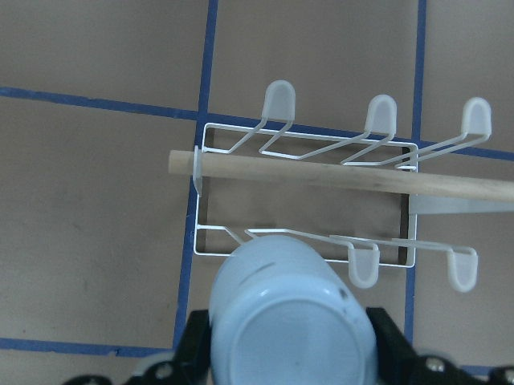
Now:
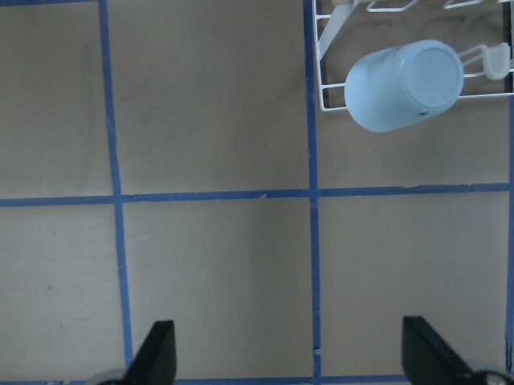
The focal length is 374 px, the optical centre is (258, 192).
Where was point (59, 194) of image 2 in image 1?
out of view
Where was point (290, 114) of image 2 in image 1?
[159, 253]
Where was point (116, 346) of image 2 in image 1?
out of view
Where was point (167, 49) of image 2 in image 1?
[20, 159]
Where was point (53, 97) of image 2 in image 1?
out of view
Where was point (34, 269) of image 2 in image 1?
out of view
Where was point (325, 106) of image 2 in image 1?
[199, 250]
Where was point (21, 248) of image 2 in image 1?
out of view
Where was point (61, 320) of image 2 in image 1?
out of view
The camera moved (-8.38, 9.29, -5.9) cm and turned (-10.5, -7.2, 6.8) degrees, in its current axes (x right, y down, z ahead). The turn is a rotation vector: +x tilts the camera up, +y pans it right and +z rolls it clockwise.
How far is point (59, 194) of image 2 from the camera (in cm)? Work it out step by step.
Match in image 1: out of view, so can't triangulate
Estimated depth ≈ 45.8 cm
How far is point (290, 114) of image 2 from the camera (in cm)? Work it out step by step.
Match in image 1: (159, 253)
Lens distortion: small
Corrected for the turn = (159, 253) rotated by (10.5, 7.2, -6.8) degrees = (213, 191)
Shift in x = 213 - 290 = -77 px
Pixels from centre = 213 - 258 = -45 px
Depth = (focal length × move right - pixels from centre × move ahead) / shift = (374 × (-8.38) - (-45) × (-5.9)) / (-77) = (-3134.12 - 265.5) / (-77) = -3399.62 / (-77) = 44.2 cm
